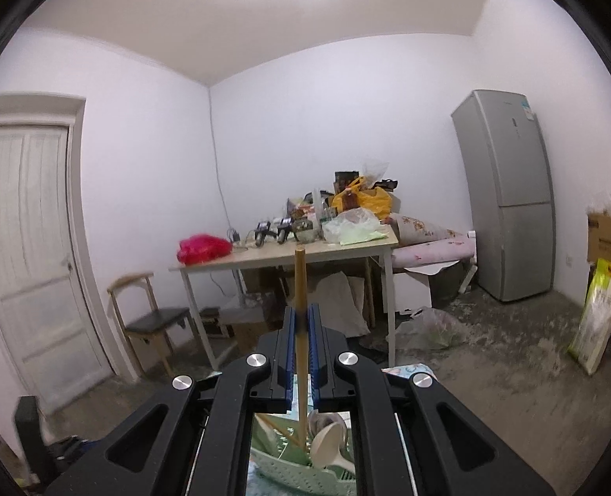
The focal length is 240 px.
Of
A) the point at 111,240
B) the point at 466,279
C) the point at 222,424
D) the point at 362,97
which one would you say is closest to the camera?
the point at 222,424

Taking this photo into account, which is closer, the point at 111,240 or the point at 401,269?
the point at 111,240

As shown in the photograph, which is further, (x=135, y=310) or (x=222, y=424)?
(x=135, y=310)

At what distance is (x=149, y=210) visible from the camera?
1628 millimetres

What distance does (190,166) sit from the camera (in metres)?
2.138

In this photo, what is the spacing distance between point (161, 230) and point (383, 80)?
8.224 ft

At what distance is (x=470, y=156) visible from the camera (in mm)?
1609

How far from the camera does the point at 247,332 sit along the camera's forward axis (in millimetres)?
1376

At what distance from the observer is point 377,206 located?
1651mm

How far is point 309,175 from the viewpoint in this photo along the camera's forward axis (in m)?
2.257

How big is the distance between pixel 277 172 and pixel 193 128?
1087 mm

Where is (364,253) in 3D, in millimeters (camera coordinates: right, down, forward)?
(237, 22, 950)

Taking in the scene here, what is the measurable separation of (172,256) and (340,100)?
2.140 metres

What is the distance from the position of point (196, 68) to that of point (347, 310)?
2939 mm

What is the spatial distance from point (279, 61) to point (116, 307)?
289.6cm

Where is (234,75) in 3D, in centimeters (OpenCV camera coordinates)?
(-86.8, -216.0, 234.5)

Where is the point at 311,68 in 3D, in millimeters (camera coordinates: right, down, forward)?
(77, -1961, 2098)

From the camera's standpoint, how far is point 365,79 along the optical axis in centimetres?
195.6

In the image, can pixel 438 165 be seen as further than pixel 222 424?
Yes

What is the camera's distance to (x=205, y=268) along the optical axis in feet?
3.861

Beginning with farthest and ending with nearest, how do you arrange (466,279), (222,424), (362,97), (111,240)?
(362,97)
(466,279)
(111,240)
(222,424)

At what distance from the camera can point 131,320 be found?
130.9cm

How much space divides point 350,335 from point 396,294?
0.479 metres
